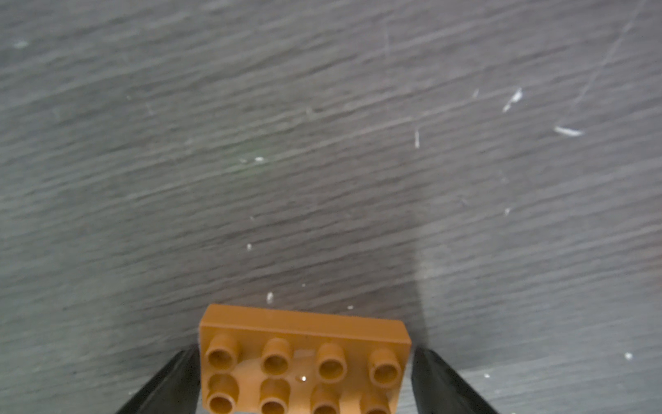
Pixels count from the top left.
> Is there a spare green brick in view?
No.
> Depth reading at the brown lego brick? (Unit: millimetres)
Around 85 mm.
